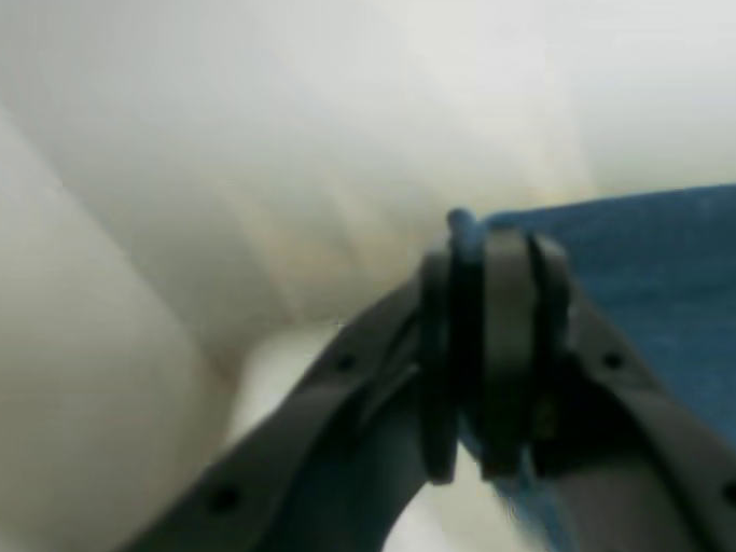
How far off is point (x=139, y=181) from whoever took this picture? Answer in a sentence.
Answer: Looking through the camera, point (x=139, y=181) is about 633 mm away.
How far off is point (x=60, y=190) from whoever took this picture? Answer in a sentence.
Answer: Looking through the camera, point (x=60, y=190) is about 651 mm away.
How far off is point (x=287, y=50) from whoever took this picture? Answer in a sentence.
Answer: Looking through the camera, point (x=287, y=50) is about 508 mm away.
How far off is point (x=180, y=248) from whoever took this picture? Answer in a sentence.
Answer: Looking through the camera, point (x=180, y=248) is about 688 mm away.
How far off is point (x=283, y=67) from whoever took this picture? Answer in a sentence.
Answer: Looking through the camera, point (x=283, y=67) is about 519 mm away.
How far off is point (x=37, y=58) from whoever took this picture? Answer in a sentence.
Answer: Looking through the camera, point (x=37, y=58) is about 558 mm away.
